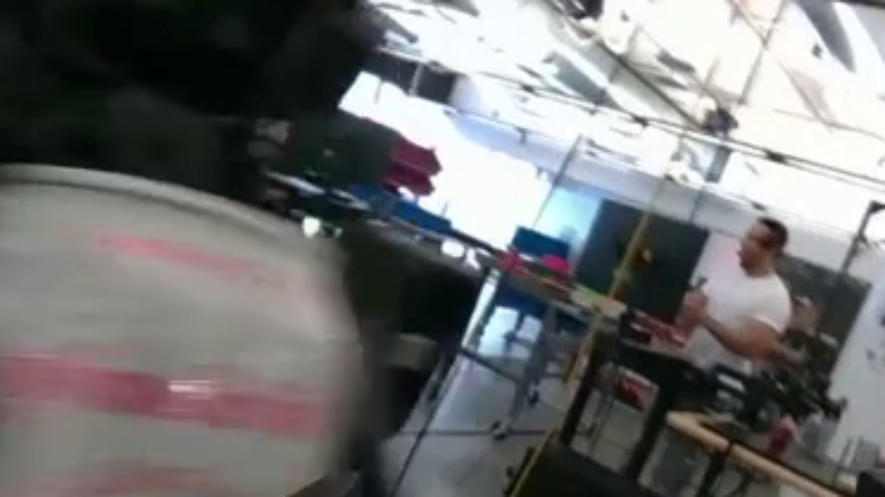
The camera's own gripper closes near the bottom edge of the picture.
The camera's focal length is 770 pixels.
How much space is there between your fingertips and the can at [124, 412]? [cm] 6.9 centimeters
